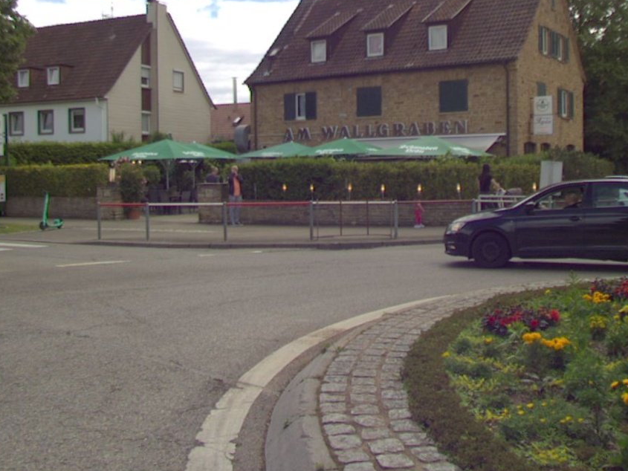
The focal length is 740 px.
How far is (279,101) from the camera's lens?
3912cm

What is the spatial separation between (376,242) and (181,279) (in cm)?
701

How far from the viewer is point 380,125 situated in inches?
1410

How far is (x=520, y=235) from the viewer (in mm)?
11972

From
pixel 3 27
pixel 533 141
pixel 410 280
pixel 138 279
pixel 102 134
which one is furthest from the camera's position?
pixel 102 134

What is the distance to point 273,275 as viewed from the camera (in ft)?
38.6

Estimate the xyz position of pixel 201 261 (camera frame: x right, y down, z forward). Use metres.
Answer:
(-2.19, 0.49, 14.56)

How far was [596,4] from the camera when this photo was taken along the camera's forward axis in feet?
157

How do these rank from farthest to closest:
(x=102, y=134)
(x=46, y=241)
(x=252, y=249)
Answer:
(x=102, y=134) > (x=46, y=241) > (x=252, y=249)

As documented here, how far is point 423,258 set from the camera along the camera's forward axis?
14.4 m

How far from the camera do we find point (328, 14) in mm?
41634

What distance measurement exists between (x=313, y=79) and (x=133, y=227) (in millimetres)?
16035

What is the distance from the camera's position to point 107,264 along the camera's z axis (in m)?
14.3

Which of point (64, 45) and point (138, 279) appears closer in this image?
point (138, 279)

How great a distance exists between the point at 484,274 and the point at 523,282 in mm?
1250

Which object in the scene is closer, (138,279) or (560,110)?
(138,279)

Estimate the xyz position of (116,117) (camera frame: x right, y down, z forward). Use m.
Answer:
(-11.47, -6.65, 42.68)

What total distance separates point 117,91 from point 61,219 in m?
15.9

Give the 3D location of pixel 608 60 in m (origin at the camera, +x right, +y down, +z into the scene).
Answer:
(20.27, -11.71, 50.12)

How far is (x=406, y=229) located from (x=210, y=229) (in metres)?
6.03

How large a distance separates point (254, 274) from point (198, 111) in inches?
1514

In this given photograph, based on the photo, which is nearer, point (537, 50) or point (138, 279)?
point (138, 279)

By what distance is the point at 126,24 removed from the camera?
4636cm
